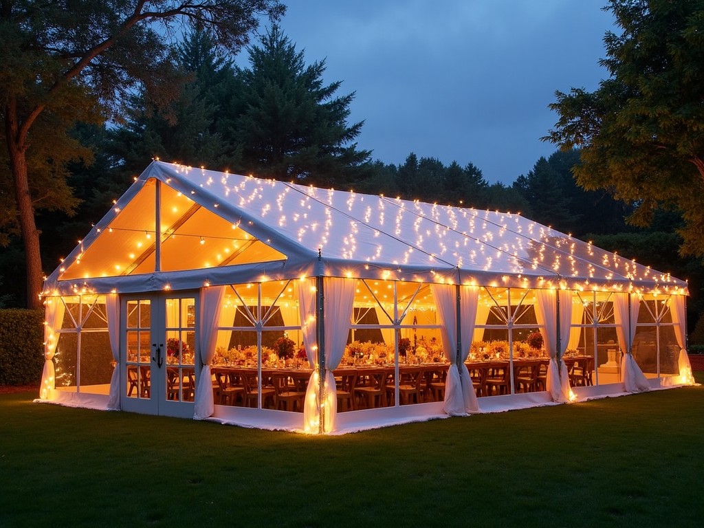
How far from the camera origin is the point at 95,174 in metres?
26.1

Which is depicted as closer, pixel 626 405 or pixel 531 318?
pixel 626 405

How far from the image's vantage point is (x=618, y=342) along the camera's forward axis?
15117 millimetres

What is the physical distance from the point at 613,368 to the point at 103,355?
10245 millimetres

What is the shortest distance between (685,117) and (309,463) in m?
9.01

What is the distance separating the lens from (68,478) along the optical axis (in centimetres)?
686

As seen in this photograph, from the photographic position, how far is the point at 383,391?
418 inches

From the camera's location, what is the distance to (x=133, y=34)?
18.6 m

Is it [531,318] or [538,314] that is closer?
[538,314]

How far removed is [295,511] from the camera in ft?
18.4

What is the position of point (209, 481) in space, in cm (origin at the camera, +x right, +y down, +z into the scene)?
(-123, 188, 660)

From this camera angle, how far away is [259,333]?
10.1 m

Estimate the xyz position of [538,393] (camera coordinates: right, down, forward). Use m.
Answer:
(3.01, 2.09, 12.32)

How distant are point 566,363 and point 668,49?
569 centimetres

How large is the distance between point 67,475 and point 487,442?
4.38 meters

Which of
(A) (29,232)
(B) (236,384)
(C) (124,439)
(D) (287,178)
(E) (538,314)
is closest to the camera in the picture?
(C) (124,439)

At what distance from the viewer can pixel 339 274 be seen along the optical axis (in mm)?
9352

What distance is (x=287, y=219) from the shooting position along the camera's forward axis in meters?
10.7

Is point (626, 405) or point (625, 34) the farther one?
point (625, 34)

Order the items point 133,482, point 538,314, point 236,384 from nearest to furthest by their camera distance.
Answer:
point 133,482 → point 236,384 → point 538,314

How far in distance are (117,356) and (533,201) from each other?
132 feet

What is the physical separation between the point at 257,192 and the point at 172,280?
194 centimetres

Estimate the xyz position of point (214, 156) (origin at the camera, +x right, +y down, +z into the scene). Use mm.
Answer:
(-4535, -3558, 25234)
